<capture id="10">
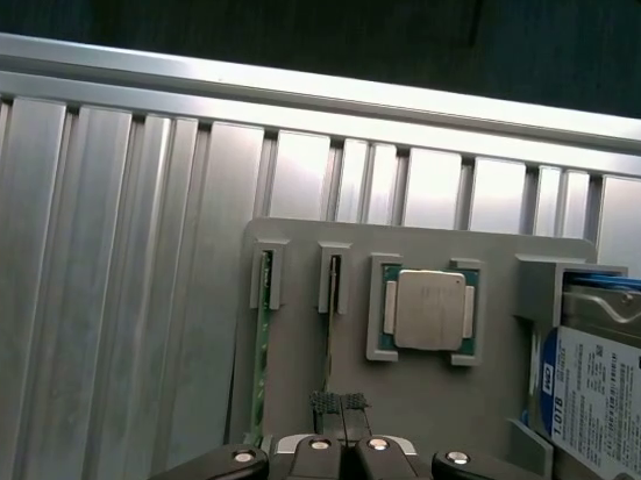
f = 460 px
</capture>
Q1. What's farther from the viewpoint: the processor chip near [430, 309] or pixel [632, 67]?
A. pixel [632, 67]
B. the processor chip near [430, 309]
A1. A. pixel [632, 67]

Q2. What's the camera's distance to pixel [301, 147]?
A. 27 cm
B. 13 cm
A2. A. 27 cm

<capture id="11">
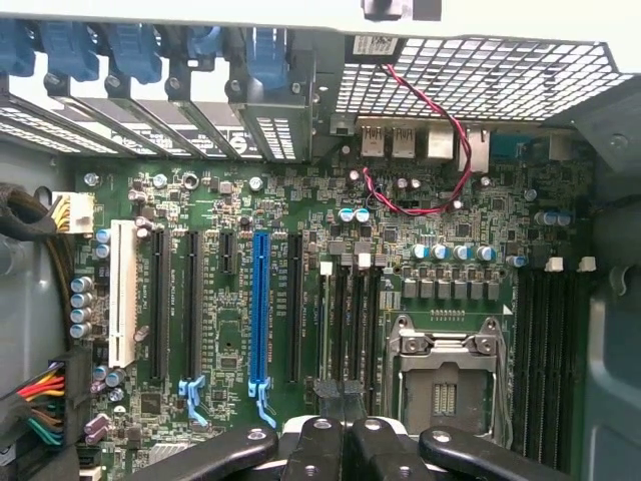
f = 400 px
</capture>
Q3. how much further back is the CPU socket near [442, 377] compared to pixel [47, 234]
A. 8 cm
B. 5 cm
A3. B. 5 cm

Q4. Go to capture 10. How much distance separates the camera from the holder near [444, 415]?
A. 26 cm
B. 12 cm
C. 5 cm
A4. A. 26 cm

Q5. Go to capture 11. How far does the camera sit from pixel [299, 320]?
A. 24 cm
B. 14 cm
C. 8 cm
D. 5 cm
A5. A. 24 cm

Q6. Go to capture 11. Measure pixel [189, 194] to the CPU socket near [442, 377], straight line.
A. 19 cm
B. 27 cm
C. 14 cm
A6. A. 19 cm

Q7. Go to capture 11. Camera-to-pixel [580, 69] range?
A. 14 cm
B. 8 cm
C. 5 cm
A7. A. 14 cm

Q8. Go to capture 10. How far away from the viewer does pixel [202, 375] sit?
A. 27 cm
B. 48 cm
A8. A. 27 cm

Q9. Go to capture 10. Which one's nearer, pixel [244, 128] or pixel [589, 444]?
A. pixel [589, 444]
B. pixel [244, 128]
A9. A. pixel [589, 444]

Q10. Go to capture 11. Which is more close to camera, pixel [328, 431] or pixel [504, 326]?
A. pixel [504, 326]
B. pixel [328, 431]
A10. B. pixel [328, 431]

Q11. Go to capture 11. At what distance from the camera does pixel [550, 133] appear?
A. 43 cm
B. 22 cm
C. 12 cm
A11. B. 22 cm

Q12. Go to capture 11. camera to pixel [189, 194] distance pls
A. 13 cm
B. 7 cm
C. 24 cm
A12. C. 24 cm

